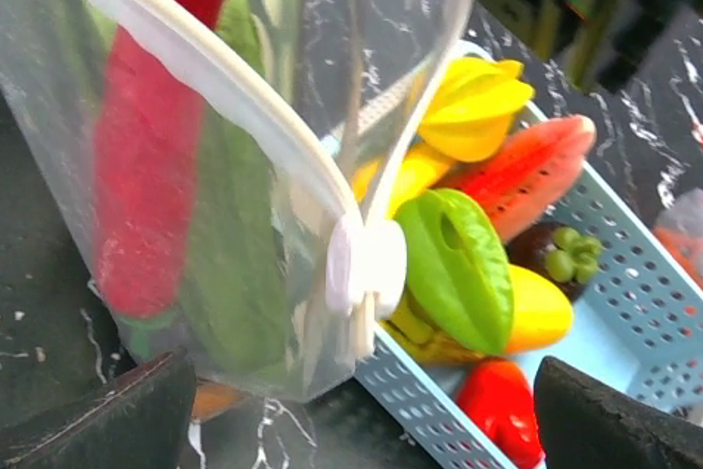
> How far do the fingertips need to slide left or right to match up with the basket @ (647, 334)? Roughly is fine.
0.22 meters right
> If the gripper moves 0.3 meters in the direction it points, is it still short of the basket @ (647, 334), or not?
No
